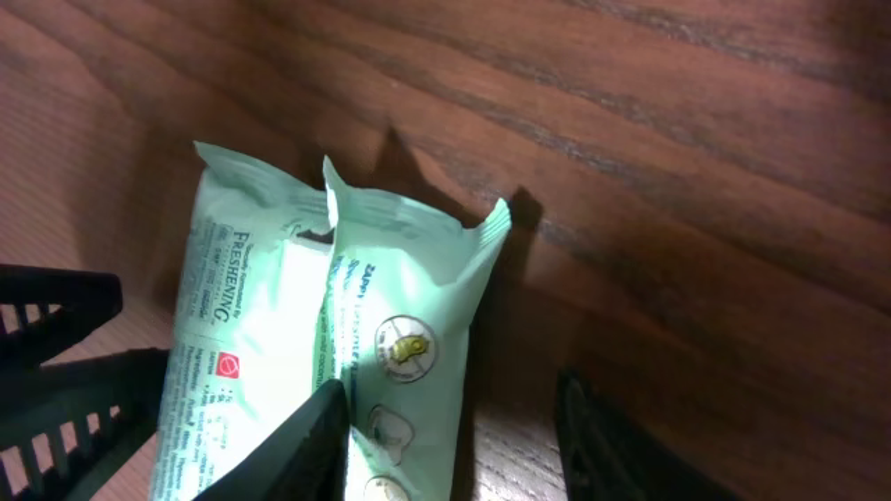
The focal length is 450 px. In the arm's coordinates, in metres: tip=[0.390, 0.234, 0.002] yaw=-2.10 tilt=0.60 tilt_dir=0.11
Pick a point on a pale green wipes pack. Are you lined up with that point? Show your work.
Pale green wipes pack: pixel (412, 263)
Where the gripper would land if lowered straight down: (440, 414)
Error right in the picture ~ -0.003 m
Error up in the picture ~ 0.032 m
Picture right, in the arm's axes = (cos(yaw), sin(yaw)) = (cos(-2.10), sin(-2.10)) = (-0.505, -0.863)
Picture up, in the arm's axes = (-sin(yaw), cos(yaw)) = (0.863, -0.505)
Move = error right * picture right + error up * picture up = -0.003 * (-0.505, -0.863) + 0.032 * (0.863, -0.505) = (0.029, -0.014) m
Target = tip + move = (0.390, 0.234) + (0.029, -0.014) = (0.419, 0.220) m
Length of the move = sqrt(0.029**2 + (-0.014)**2) = 0.032 m
Lined up (within 0.02 m)? 0.032 >= 0.02, so no
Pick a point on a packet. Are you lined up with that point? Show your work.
Packet: pixel (258, 255)
Where the gripper would land if lowered straight down: (440, 414)
Error right in the picture ~ -0.036 m
Error up in the picture ~ 0.034 m
Picture right, in the arm's axes = (cos(yaw), sin(yaw)) = (cos(-2.10), sin(-2.10)) = (-0.505, -0.863)
Picture up, in the arm's axes = (-sin(yaw), cos(yaw)) = (0.863, -0.505)
Move = error right * picture right + error up * picture up = -0.036 * (-0.505, -0.863) + 0.034 * (0.863, -0.505) = (0.048, 0.014) m
Target = tip + move = (0.390, 0.234) + (0.048, 0.014) = (0.438, 0.248) m
Length of the move = sqrt(0.048**2 + 0.014**2) = 0.050 m
Lined up (within 0.02 m)? 0.050 >= 0.02, so no
